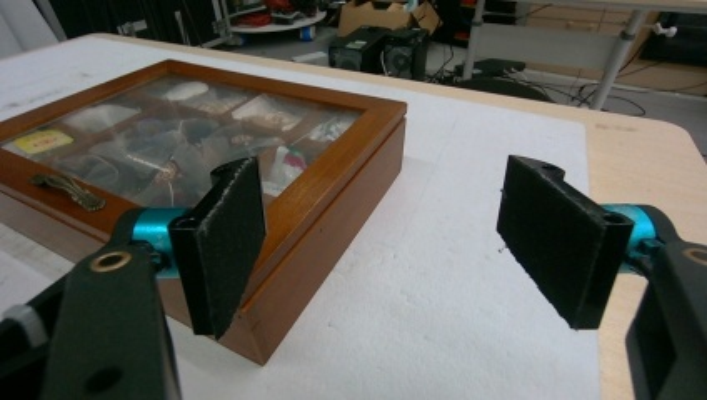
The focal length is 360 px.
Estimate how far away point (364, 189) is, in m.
0.24
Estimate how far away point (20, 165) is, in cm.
22.1
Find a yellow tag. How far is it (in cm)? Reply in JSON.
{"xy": [42, 140], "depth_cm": 25.6}
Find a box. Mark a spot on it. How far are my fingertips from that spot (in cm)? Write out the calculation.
Where the fingertips would meet: at (382, 220), depth ≈ 11.2 cm
Box: at (369, 17), depth ≈ 237.8 cm
Forward = object depth - fingertip depth = 237.8 - 11.2 = 226.6 cm
Right of the fingertips ≈ 9.6 cm
Down from the fingertips ≈ -120.5 cm
Straight-line distance = sqrt(forward^2 + right^2 + down^2) = sqrt(226.6^2 + 9.6^2 + (-120.5)^2) = 256.8 cm
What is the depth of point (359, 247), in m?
0.25
